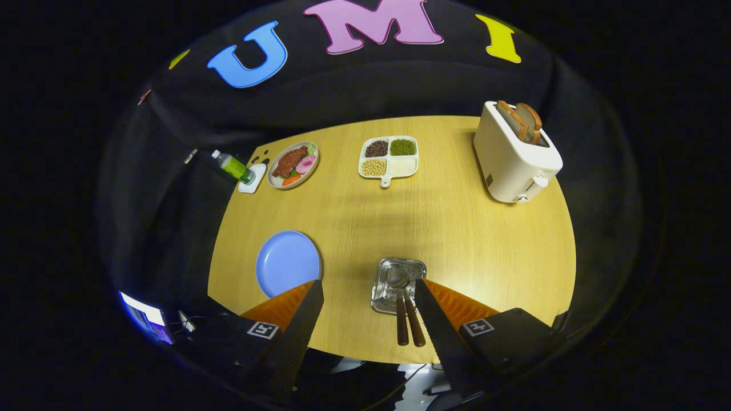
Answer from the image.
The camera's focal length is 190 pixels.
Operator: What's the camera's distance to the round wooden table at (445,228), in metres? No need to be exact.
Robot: 0.36 metres
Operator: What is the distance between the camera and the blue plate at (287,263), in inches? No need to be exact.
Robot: 17 inches
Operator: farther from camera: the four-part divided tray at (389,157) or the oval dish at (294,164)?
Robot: The oval dish
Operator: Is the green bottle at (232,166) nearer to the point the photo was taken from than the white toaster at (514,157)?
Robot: No
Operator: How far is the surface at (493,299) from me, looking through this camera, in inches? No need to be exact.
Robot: 10 inches
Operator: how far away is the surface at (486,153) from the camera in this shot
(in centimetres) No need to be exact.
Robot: 33 centimetres
